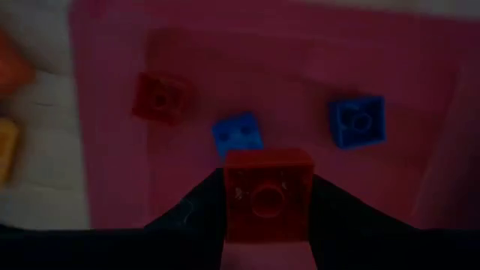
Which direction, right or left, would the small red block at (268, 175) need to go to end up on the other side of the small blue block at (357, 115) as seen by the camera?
right

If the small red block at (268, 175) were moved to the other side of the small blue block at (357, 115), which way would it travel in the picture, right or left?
right

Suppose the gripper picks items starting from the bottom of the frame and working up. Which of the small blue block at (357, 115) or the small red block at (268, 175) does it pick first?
the small red block

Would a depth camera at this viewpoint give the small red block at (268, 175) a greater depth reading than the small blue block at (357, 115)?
no

